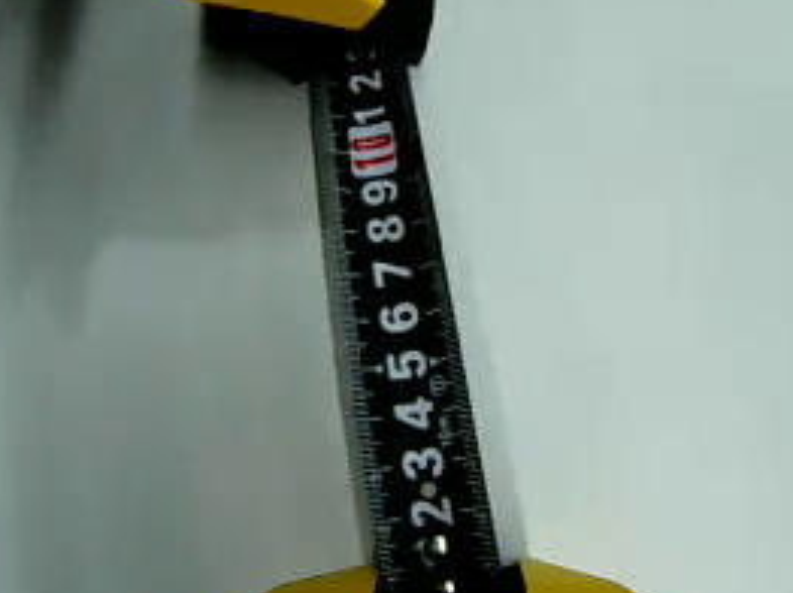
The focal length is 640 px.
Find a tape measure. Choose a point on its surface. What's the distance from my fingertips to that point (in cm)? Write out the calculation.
Where the fingertips would meet: at (465, 540), depth ≈ 12.5 cm
Tape measure: at (398, 352), depth ≈ 12.0 cm
Ahead = object depth - fingertip depth = 12.0 - 12.5 = -0.5 cm
Right of the fingertips ≈ -1.3 cm
Down from the fingertips ≈ -4.2 cm
Total distance = sqrt(ahead^2 + right^2 + down^2) = sqrt((-0.5)^2 + (-1.3)^2 + (-4.2)^2) = 4.4 cm
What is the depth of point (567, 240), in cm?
14.6
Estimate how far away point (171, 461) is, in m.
0.133
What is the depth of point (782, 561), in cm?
12.1
